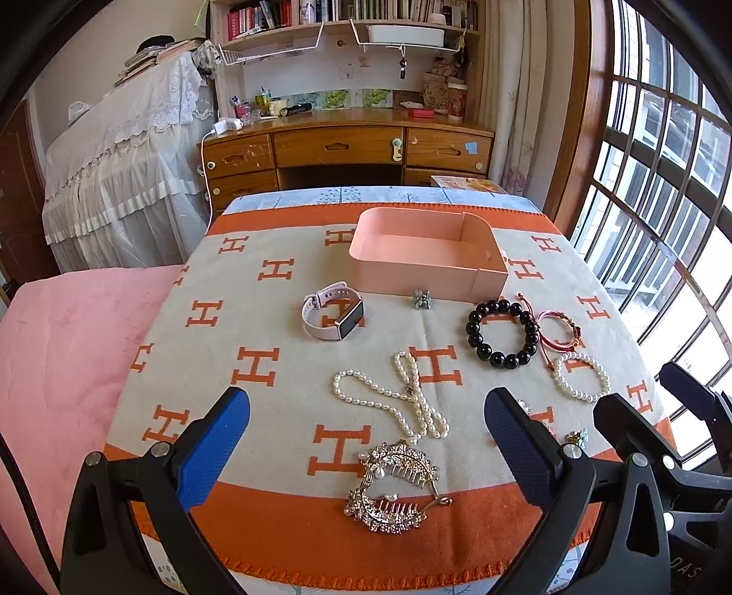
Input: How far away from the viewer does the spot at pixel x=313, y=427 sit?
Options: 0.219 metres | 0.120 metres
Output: 0.219 metres
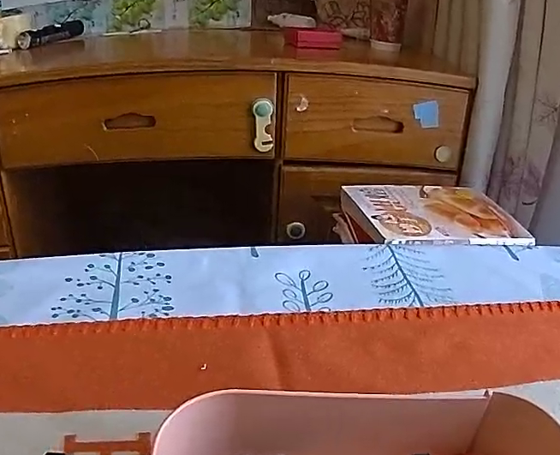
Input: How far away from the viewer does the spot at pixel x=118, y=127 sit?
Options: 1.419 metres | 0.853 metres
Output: 0.853 metres
